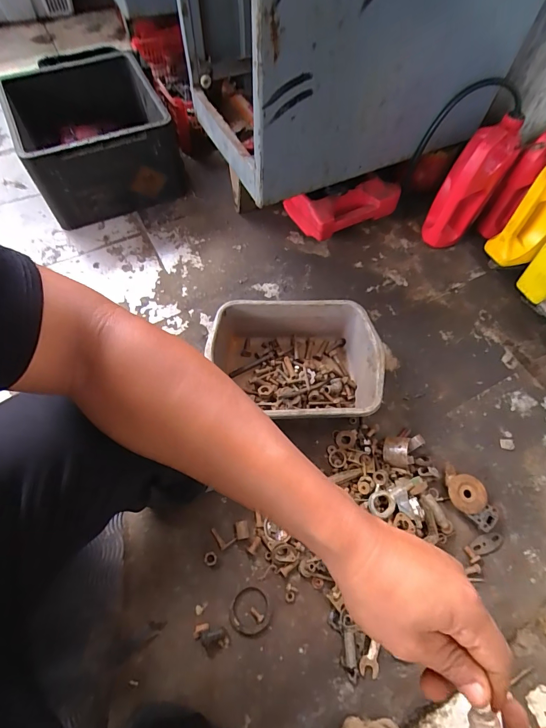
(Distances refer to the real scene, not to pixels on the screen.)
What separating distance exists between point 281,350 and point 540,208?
63.7 cm

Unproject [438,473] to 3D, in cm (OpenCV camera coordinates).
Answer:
(31.8, 21.1, 70.1)

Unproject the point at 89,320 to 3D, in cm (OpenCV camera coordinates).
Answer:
(-11.4, -2.7, 22.7)

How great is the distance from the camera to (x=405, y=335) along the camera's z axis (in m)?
0.870

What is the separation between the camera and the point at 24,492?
0.991ft

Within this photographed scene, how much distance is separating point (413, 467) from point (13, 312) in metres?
0.708

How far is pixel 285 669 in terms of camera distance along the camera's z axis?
587mm

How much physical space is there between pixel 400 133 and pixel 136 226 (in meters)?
0.664

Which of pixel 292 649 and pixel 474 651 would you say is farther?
pixel 292 649

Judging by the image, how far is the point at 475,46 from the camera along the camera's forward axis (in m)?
0.695

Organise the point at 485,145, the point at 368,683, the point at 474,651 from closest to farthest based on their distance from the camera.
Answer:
the point at 474,651 < the point at 368,683 < the point at 485,145

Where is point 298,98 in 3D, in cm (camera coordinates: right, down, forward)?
(4.2, -45.0, 61.8)

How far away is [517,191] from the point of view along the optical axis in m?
0.825

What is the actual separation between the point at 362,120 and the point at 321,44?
0.163 meters

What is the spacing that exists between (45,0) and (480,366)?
176.3 centimetres

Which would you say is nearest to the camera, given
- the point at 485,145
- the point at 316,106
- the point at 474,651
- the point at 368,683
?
the point at 474,651

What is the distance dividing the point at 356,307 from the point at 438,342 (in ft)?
0.801

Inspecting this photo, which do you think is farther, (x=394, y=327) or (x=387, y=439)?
(x=394, y=327)

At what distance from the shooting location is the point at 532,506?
701 mm

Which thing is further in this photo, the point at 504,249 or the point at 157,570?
the point at 504,249

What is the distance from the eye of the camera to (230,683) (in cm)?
57.2

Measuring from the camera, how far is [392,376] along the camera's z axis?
825 millimetres

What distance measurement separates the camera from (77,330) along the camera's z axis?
0.225m
